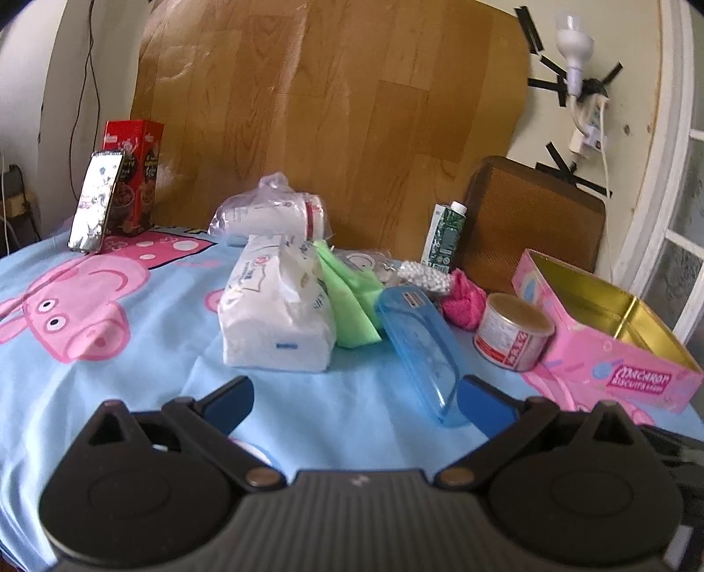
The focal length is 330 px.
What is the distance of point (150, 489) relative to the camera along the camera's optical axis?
4.6 cm

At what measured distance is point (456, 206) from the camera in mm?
543

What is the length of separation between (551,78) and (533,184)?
0.786 ft

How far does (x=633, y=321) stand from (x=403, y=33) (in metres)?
0.720

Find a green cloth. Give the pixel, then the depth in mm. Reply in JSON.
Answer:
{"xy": [350, 299], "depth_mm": 302}

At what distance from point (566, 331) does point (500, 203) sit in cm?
33.4

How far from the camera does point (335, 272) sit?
324 mm

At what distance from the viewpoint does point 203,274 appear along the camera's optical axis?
365 mm

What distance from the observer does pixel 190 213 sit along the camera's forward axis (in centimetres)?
57.4

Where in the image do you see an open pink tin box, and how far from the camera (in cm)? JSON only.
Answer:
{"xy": [607, 348], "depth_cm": 29.8}

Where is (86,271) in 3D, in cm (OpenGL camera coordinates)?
(-35.4, 4.0, -31.3)

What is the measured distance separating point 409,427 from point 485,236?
0.471 meters

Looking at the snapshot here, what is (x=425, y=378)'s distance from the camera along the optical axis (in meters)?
0.255

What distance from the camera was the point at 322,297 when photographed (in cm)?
28.7

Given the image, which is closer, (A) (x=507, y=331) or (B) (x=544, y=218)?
(A) (x=507, y=331)

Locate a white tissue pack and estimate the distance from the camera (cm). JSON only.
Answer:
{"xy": [277, 317], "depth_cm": 23.5}

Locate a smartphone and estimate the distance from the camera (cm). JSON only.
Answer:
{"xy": [97, 203], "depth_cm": 35.6}

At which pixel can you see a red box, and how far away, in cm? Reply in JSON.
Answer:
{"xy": [132, 172], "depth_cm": 39.2}

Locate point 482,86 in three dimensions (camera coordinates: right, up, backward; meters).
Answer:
(0.218, 0.385, -0.462)

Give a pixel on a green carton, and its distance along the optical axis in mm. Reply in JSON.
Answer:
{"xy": [445, 238], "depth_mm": 546}

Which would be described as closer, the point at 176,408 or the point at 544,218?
the point at 176,408

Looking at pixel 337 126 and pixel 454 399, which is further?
pixel 337 126

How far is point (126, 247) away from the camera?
396 millimetres
